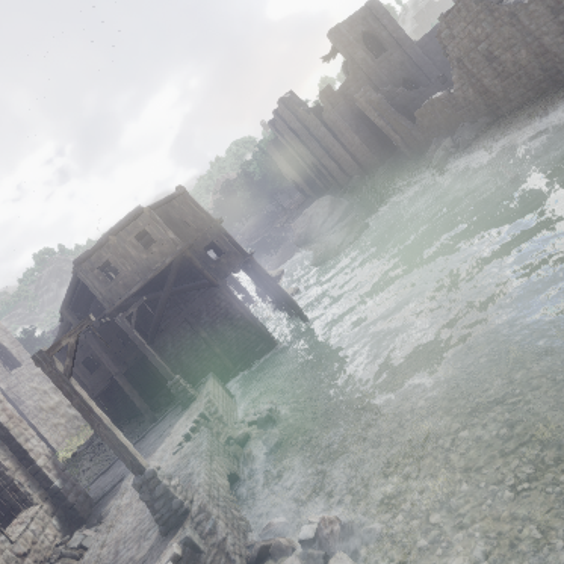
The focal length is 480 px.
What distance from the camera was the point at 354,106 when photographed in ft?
144

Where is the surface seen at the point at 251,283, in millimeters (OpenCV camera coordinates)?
(-3673, -250, 58953)

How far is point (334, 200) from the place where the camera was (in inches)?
1779

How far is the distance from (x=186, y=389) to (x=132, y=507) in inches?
252

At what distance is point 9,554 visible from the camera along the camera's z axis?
1385cm

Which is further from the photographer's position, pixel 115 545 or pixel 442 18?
pixel 442 18

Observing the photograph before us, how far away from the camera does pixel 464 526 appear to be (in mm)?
8170

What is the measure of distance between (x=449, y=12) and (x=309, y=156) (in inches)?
1315

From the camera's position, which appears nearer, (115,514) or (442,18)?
(115,514)

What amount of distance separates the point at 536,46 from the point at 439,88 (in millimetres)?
17450

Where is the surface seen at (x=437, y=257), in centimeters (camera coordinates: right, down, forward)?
(655, -117, 2050)

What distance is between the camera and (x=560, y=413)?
8762mm

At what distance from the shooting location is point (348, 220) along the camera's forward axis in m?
44.1

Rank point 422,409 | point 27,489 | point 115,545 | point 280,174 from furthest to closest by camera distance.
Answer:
1. point 280,174
2. point 27,489
3. point 115,545
4. point 422,409

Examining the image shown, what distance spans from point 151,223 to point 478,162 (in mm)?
18442

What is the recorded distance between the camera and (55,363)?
11.1 metres

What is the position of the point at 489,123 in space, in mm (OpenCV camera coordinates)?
(13229, -10281, 29942)

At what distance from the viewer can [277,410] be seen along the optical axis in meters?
17.3

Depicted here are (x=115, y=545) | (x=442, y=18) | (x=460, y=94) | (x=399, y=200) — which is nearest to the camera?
(x=115, y=545)

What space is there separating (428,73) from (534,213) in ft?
110

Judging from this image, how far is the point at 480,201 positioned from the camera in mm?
22466

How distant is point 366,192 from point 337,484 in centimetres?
3846

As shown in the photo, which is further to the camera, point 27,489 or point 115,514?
point 27,489
